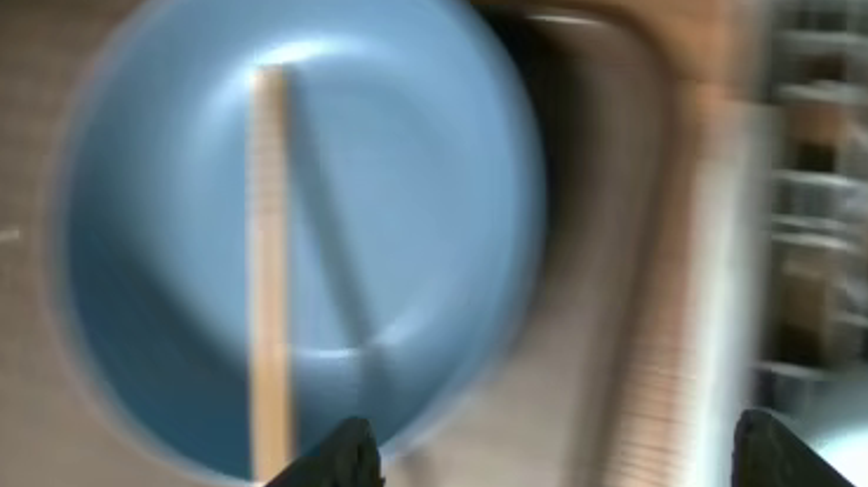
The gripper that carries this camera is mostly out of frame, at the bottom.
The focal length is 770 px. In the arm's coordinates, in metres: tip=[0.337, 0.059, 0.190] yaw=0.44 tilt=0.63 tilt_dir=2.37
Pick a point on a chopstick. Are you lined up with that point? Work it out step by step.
Chopstick: at (271, 382)
Spot straight below the gripper: (676, 374)
Error right in the picture ≈ -0.168 m
Error up in the picture ≈ -0.006 m
Picture right, in the arm's axes = (cos(yaw), sin(yaw)) = (cos(0.44), sin(0.44)) = (0.905, 0.426)
Picture up, in the arm's axes = (-sin(yaw), cos(yaw)) = (-0.426, 0.905)
Move = error right × picture right + error up × picture up = -0.168 × (0.905, 0.426) + (-0.006) × (-0.426, 0.905) = (-0.149, -0.077) m
Goal = tip + move = (0.337, 0.059) + (-0.149, -0.077) = (0.188, -0.018) m
Length of the move = √((-0.149)² + (-0.077)²) = 0.168 m
Lined up (within 0.02 m)? 0.168 ≥ 0.02, so no
